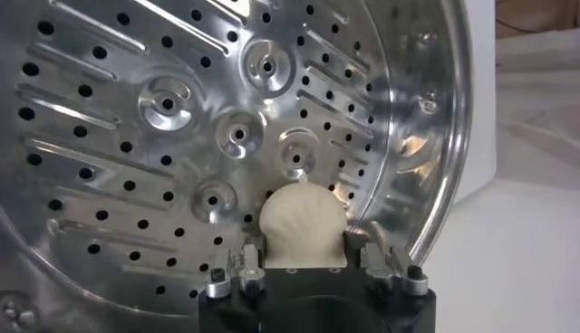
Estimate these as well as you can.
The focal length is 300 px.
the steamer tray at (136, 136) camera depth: 18.4 cm
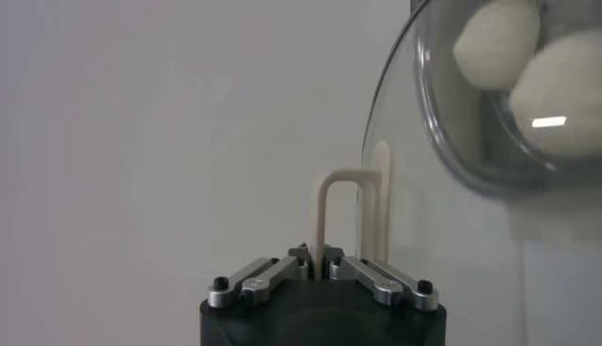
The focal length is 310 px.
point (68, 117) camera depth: 49.6 cm
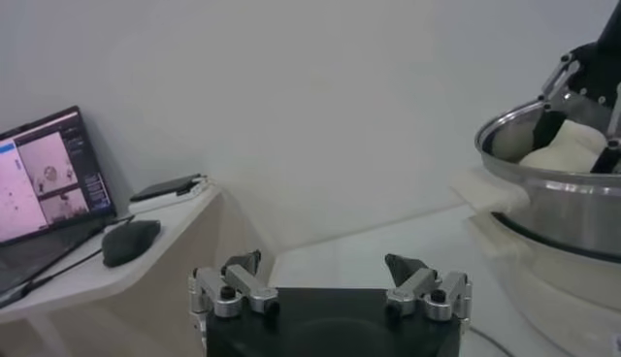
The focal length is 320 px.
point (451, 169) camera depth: 64.5 cm
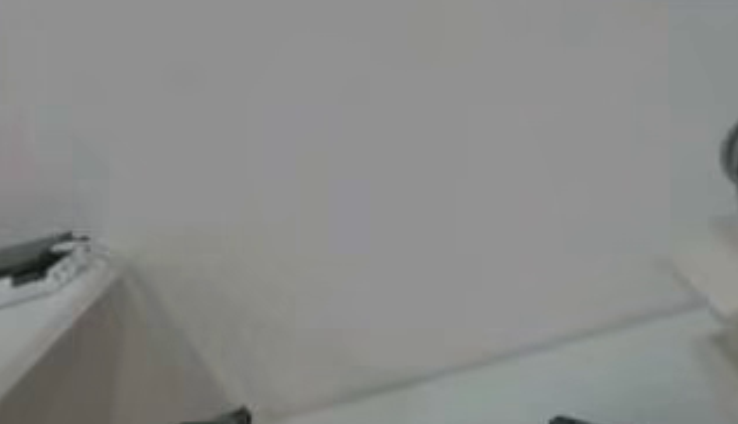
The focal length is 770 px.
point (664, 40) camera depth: 61.3 cm
